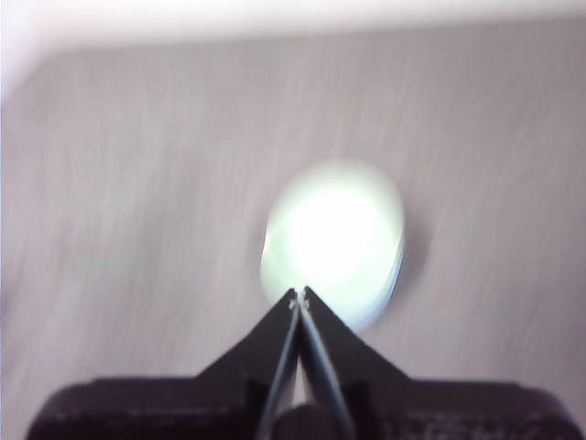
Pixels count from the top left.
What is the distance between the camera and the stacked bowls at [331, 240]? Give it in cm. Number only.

49.2

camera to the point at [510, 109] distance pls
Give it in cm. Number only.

55.2

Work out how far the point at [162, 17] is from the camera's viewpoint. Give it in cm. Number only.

84.6

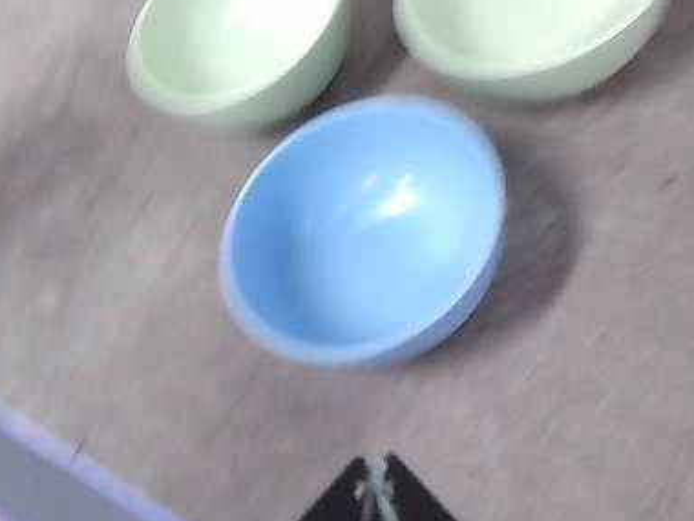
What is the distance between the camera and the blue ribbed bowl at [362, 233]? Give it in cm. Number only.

43.2

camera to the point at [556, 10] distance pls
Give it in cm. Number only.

45.9

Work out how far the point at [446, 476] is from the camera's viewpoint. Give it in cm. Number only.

35.8

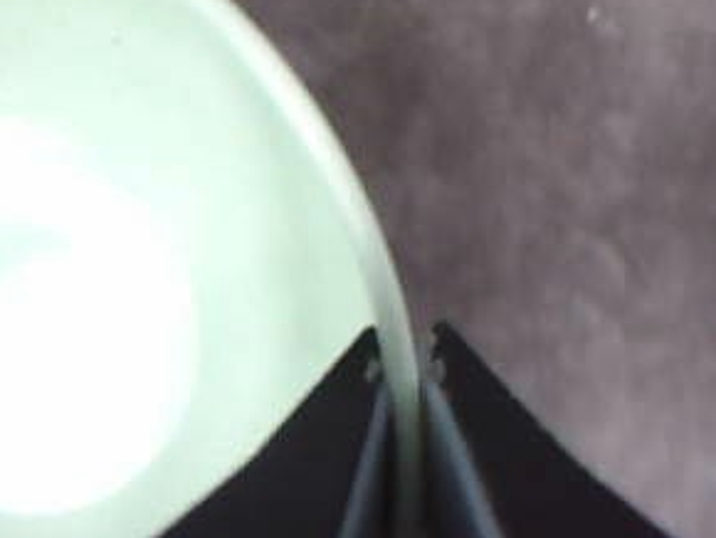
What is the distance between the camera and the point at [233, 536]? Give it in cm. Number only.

8.7

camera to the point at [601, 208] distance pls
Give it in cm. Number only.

17.1

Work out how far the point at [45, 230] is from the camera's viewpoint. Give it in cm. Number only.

16.9

